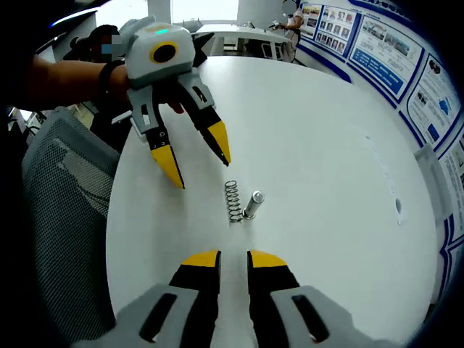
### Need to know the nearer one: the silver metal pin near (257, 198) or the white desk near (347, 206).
the silver metal pin

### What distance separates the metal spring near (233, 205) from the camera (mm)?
approximately 186 millimeters

